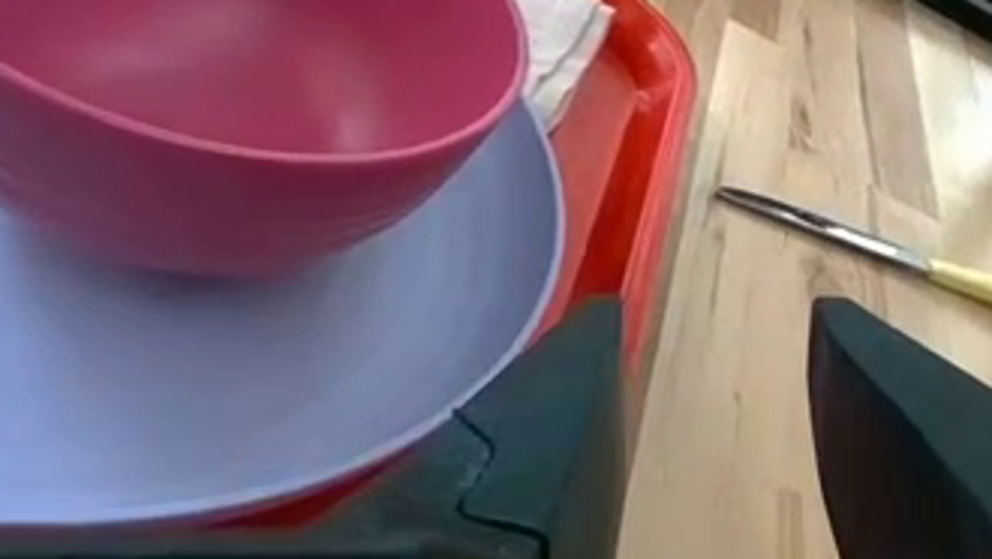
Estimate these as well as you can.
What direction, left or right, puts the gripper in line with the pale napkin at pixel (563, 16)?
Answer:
left
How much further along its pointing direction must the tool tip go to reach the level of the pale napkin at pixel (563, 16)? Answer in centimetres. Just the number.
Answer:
35.3
